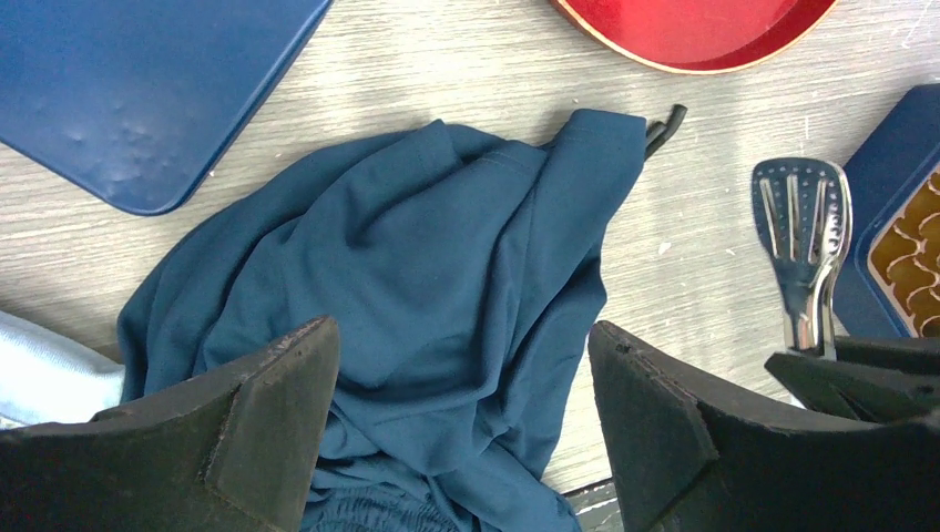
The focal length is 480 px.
To reach the red tray at (x=683, y=36), the navy box lid at (x=139, y=80) would have to move horizontally in the image, toward the right.
To line the dark blue cloth at (x=422, y=235) up with the gripper, the robot's other arm would have to move it in this image to the right.
In this shot, the vertical image direction of the navy box lid at (x=139, y=80) with respect to the dark blue cloth at (x=422, y=235) is up.
